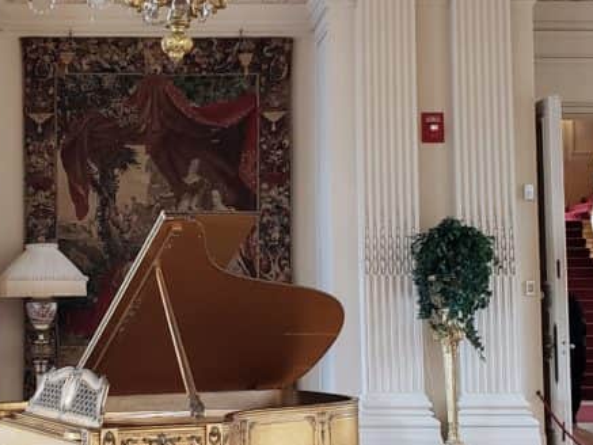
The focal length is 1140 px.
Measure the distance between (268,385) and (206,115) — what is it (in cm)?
395

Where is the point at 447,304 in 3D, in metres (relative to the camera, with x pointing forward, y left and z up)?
(7.45, -0.94, -0.52)

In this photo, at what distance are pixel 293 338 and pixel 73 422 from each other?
4.09 ft

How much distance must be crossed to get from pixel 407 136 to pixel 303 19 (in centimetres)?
156

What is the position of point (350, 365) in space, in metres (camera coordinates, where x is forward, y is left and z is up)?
(7.95, -0.36, -0.97)

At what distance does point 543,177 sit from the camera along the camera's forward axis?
8134 millimetres

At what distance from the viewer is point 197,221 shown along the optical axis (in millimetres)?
4393

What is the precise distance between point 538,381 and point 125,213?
3.17 m

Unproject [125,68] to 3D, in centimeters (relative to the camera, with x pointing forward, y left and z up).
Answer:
(864, 131, 118)

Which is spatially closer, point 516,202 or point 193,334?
point 193,334

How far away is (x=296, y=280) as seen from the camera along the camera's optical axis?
29.0 feet

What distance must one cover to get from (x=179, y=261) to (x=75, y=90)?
180 inches

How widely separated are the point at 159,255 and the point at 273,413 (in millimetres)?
802

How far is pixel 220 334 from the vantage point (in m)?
4.78

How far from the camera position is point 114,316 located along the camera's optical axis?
169 inches

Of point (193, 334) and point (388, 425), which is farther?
point (388, 425)

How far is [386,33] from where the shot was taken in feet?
25.7

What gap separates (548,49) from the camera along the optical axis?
8596mm

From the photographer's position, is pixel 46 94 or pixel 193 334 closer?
pixel 193 334

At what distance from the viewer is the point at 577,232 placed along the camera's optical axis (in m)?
16.2

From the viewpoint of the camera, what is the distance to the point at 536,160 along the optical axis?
26.7 ft
